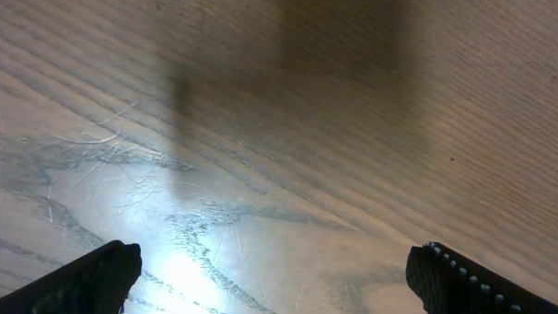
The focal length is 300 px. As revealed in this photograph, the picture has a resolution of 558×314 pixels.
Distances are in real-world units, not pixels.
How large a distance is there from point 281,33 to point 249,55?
21 mm

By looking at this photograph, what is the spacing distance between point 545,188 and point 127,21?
0.946ft

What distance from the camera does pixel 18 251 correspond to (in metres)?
0.156

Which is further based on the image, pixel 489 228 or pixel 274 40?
pixel 489 228

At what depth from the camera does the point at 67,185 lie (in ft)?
0.508

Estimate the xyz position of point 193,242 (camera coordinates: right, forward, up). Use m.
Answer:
(-0.050, 0.173, -0.050)

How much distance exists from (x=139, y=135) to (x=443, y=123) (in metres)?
0.181

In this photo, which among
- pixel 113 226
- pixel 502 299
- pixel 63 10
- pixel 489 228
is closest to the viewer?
pixel 502 299

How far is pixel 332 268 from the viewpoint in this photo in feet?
0.634

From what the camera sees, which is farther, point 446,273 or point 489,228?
point 489,228

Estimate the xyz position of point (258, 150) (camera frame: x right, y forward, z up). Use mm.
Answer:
(-12, 170, 4)

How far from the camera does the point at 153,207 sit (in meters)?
0.165

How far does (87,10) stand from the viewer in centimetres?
14.2

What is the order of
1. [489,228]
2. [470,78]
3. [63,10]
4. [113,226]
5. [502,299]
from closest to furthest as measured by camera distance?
[502,299] → [63,10] → [113,226] → [470,78] → [489,228]

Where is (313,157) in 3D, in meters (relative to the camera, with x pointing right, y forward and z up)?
(0.020, 0.177, 0.000)

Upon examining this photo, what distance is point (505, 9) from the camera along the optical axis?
7.20 inches

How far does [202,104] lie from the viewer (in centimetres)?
16.0

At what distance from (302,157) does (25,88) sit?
0.146 m

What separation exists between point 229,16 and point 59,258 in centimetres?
16.0

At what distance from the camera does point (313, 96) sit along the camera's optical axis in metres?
0.171

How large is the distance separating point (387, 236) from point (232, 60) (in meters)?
0.146

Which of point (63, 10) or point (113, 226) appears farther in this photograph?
point (113, 226)

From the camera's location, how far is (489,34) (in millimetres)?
184
